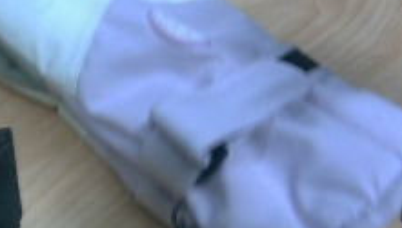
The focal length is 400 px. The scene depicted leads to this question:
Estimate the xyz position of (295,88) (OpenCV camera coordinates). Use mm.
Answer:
(38, -10, 163)

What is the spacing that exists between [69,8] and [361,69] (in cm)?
21.6

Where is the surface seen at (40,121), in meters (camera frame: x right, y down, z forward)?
(-0.091, 0.004, 0.218)

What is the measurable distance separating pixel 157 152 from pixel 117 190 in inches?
2.56

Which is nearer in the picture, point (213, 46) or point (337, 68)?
point (213, 46)

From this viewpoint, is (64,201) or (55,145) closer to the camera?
(64,201)

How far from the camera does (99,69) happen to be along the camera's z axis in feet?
0.551

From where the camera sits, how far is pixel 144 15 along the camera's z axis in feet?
0.582

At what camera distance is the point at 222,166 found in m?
0.143

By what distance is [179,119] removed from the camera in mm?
138

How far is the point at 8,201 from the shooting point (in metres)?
0.077

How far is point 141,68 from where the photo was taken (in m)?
0.169

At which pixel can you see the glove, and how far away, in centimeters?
[171,105], 14.3 centimeters

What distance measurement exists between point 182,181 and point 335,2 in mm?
285

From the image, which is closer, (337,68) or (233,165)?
(233,165)

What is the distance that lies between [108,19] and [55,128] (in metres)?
0.078

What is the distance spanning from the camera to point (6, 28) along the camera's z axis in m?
0.181

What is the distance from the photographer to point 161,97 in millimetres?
165
